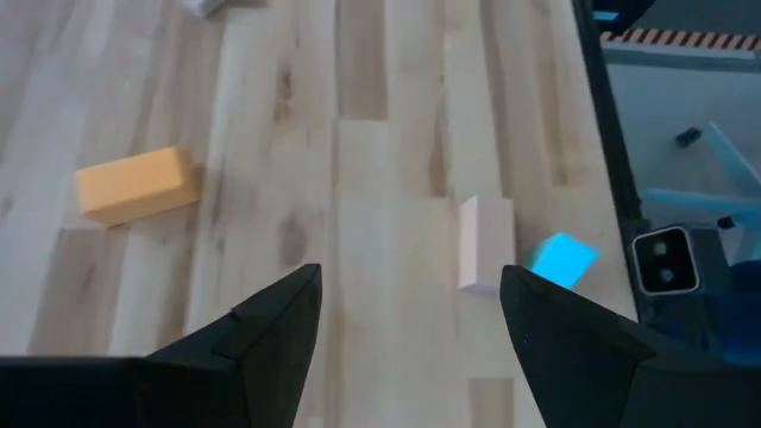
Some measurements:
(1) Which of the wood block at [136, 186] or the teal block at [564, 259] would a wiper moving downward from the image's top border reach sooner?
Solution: the wood block
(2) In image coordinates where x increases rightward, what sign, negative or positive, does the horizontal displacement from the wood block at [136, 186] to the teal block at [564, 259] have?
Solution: positive
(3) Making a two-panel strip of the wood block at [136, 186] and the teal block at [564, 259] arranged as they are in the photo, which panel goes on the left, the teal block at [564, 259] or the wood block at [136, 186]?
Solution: the wood block
